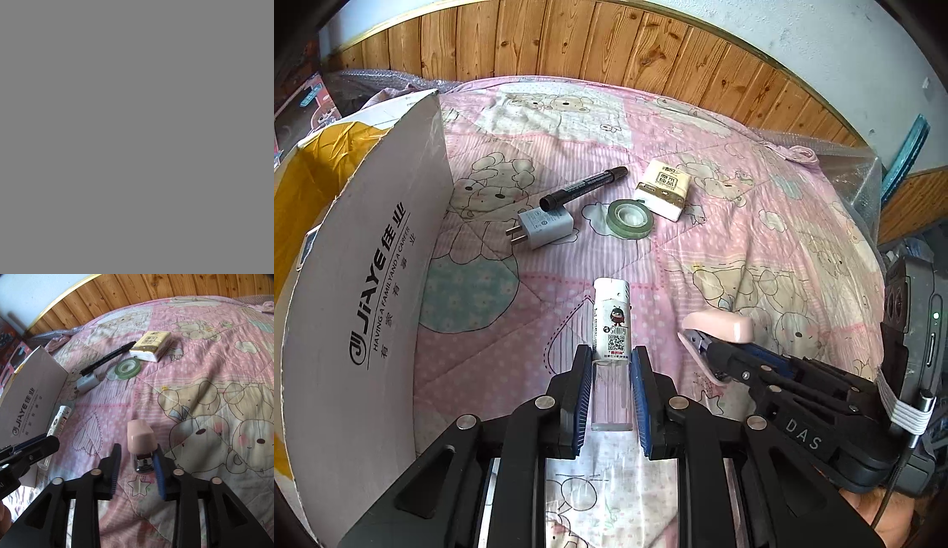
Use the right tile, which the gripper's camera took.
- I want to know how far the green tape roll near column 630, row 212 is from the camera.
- 258 millimetres.
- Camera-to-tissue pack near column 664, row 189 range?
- 260 millimetres.
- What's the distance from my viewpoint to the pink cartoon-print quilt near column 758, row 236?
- 303 millimetres.
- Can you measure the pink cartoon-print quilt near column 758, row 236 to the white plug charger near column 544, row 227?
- 271 millimetres.
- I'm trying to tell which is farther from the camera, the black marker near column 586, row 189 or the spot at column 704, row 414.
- The black marker near column 586, row 189.
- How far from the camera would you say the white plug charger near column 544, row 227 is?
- 209 millimetres.
